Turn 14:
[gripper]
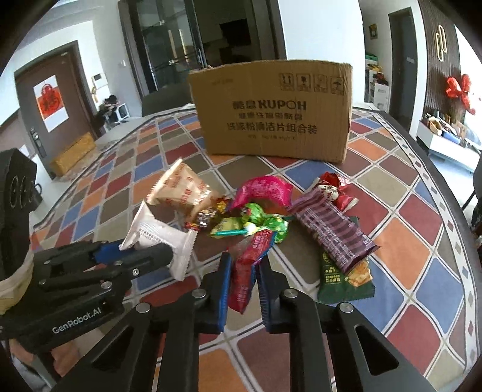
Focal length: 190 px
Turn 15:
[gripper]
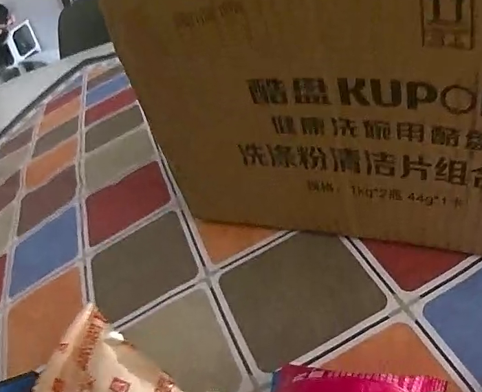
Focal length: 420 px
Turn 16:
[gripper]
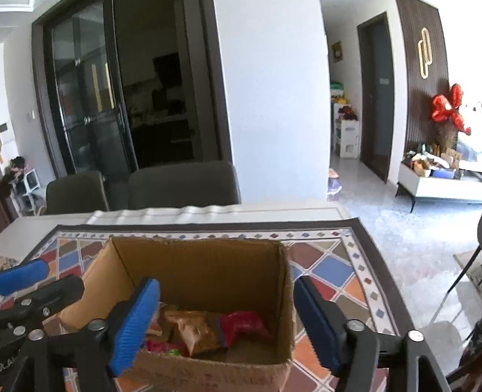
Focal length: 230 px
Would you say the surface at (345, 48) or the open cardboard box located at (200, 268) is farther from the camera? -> Looking at the surface at (345, 48) and the open cardboard box located at (200, 268), the one further back is the surface at (345, 48).
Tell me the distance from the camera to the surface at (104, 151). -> The image puts the surface at (104, 151) at a depth of 153.4 cm.
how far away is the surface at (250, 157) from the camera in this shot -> The camera is separated from the surface at (250, 157) by 136.4 cm.
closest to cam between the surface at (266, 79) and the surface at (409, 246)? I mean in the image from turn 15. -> Of the surface at (409, 246) and the surface at (266, 79), the one nearer the lens is the surface at (266, 79).
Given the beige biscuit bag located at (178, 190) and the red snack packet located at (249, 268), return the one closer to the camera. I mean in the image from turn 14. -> The beige biscuit bag located at (178, 190) and the red snack packet located at (249, 268) differ in depth, and the closer of them is the red snack packet.
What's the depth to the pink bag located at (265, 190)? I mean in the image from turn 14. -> Relative to the camera, the pink bag located at (265, 190) sits at a depth of 18.6 cm.
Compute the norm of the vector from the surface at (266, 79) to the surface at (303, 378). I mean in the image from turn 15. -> The distance separating the surface at (266, 79) and the surface at (303, 378) is roughly 11.5 cm.
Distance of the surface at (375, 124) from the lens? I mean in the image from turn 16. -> The distance from the camera to the surface at (375, 124) is 270.0 cm.
